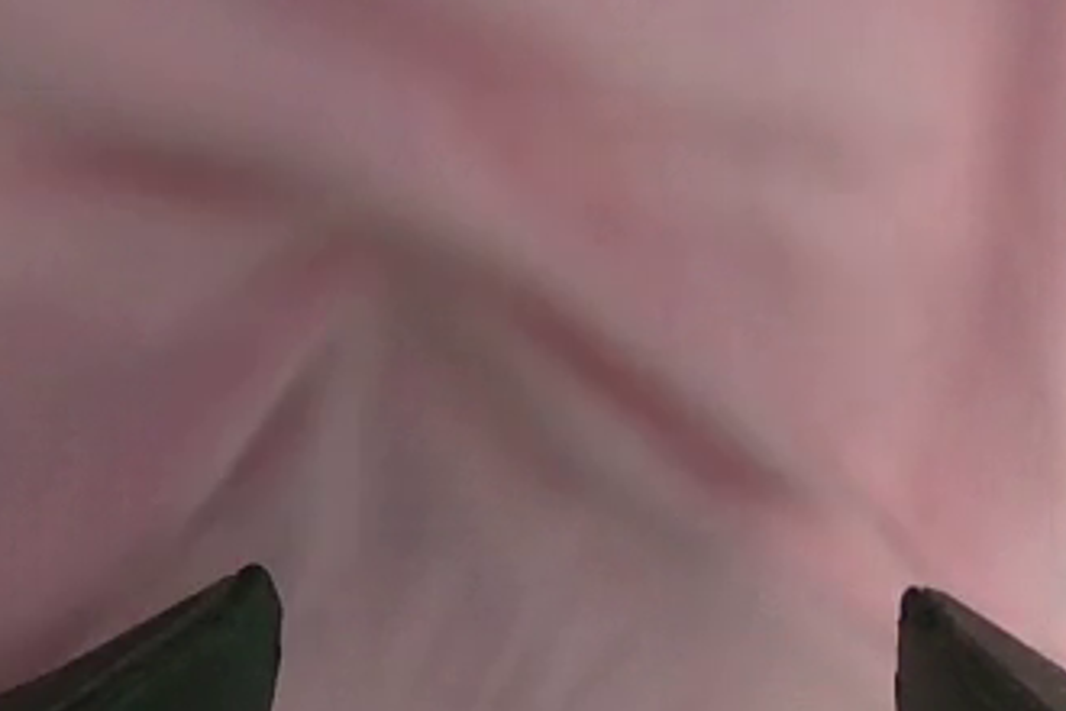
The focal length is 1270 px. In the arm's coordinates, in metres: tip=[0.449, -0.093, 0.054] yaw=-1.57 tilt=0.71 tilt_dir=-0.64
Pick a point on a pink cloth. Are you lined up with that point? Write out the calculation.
Pink cloth: at (612, 176)
Where the gripper would land if lowered vertically: (469, 502)
Error right in the picture ≈ 0.022 m
Error up in the picture ≈ 0.045 m
Picture right, in the arm's axes = (cos(yaw), sin(yaw)) = (cos(-1.57), sin(-1.57)) = (0.001, -1.000)
Picture up, in the arm's axes = (-sin(yaw), cos(yaw)) = (1.000, 0.001)
Move = error right × picture right + error up × picture up = 0.022 × (0.001, -1.000) + 0.045 × (1.000, 0.001) = (0.045, -0.022) m
Goal = tip + move = (0.449, -0.093) + (0.045, -0.022) = (0.494, -0.115) m
Length of the move = √(0.045² + (-0.022)²) = 0.050 m
Lined up (within 0.02 m)? 0.050 ≥ 0.02, so no
